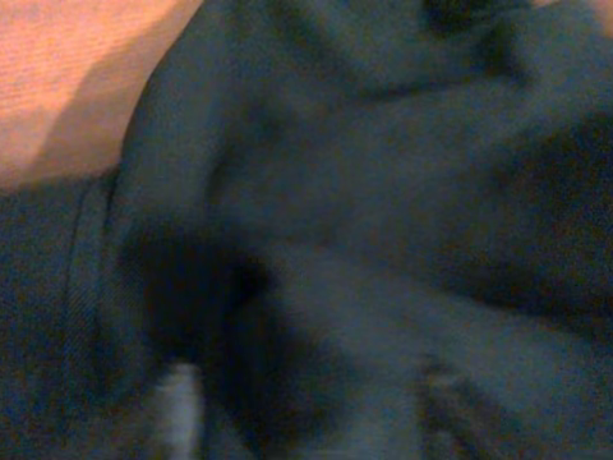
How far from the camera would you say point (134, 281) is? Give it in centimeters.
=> It's about 14.0 centimeters away.
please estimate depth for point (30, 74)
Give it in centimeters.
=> 14.5 centimeters, roughly.
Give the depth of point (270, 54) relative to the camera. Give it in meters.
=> 0.174 meters from the camera.
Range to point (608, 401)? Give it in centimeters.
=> 16.4 centimeters, roughly.
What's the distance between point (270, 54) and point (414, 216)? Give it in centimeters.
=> 9.1 centimeters or so.
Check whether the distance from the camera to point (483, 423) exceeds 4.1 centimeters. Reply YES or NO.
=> YES
